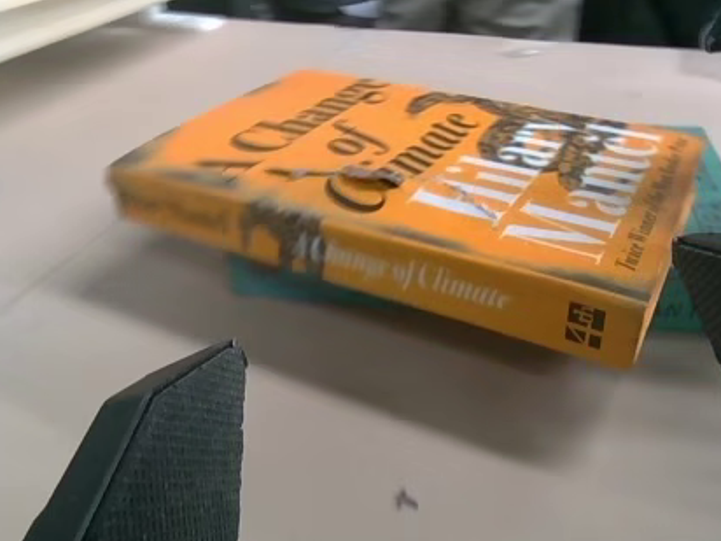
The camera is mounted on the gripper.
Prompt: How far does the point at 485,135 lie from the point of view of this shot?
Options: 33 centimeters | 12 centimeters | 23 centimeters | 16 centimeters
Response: 33 centimeters

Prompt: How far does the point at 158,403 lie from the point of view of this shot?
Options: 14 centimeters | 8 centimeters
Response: 8 centimeters

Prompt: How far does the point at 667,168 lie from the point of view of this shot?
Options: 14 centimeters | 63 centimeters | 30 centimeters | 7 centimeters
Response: 30 centimeters

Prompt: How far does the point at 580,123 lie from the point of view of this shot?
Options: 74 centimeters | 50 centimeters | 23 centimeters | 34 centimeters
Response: 34 centimeters

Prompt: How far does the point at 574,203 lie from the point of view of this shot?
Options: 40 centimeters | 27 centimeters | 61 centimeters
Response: 27 centimeters

